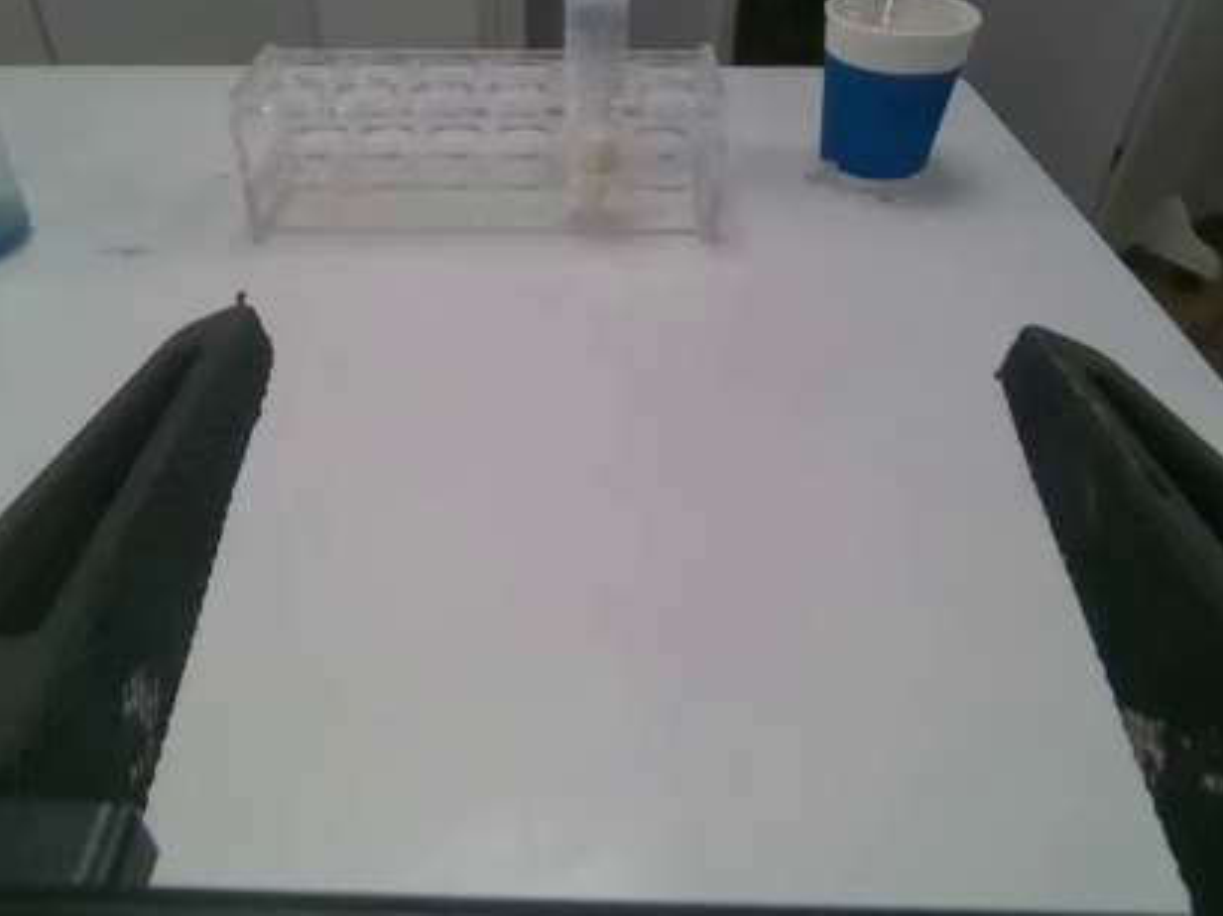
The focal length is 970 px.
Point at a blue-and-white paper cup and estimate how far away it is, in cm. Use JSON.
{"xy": [897, 57], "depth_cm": 48.0}
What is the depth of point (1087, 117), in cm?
152.0
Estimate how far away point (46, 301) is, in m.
0.448
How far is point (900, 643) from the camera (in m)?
0.297
